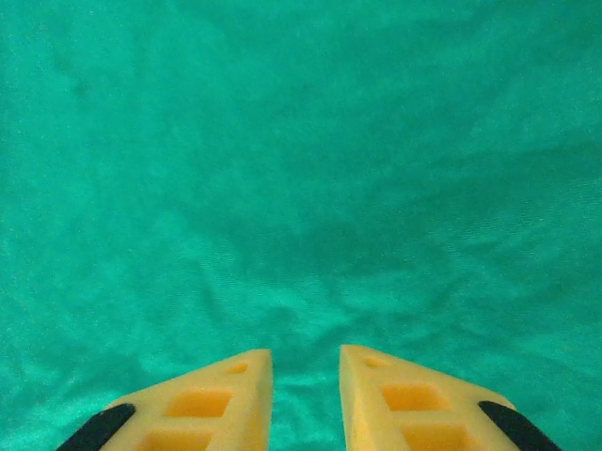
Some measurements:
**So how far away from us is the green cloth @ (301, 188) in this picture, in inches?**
Roughly 5.3 in from the viewpoint.

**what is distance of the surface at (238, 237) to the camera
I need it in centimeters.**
Maybe 14.6 cm.

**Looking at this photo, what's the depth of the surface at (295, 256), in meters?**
Around 0.137 m.

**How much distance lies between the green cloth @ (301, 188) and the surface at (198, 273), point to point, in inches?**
About 2.3 in, straight-line.

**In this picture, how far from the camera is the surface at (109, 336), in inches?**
That's 6.7 in.

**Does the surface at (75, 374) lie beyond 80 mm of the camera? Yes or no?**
yes

